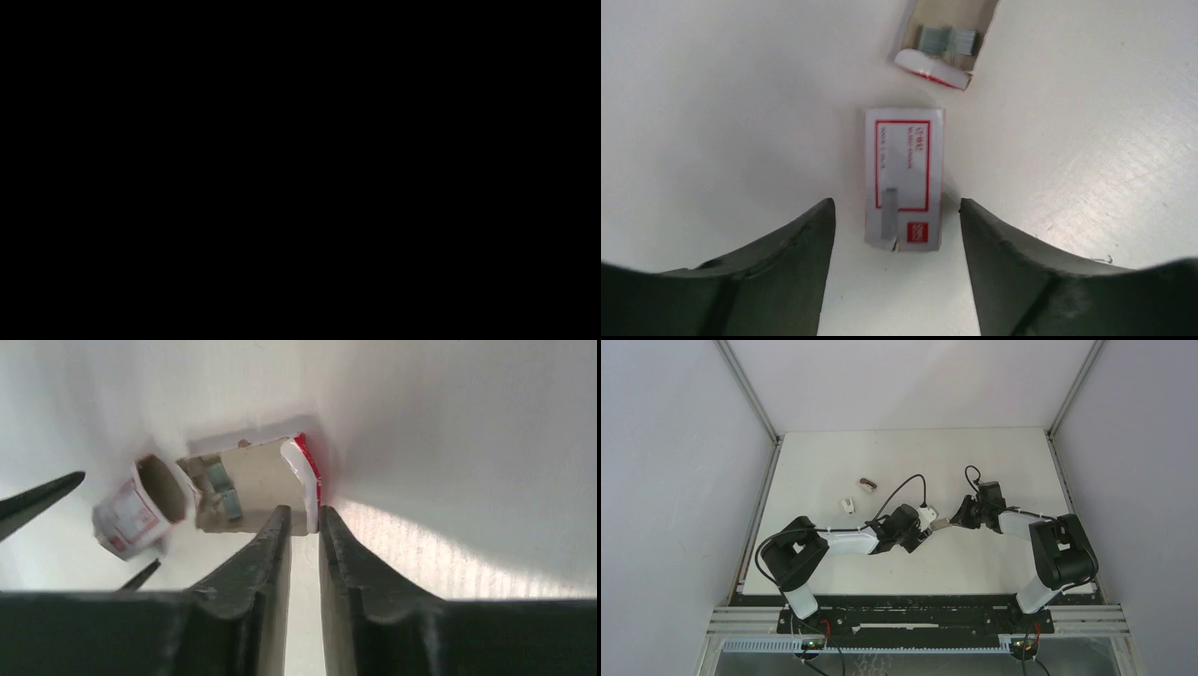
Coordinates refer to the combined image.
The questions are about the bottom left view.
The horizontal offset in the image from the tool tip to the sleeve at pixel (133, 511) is 4 inches left.
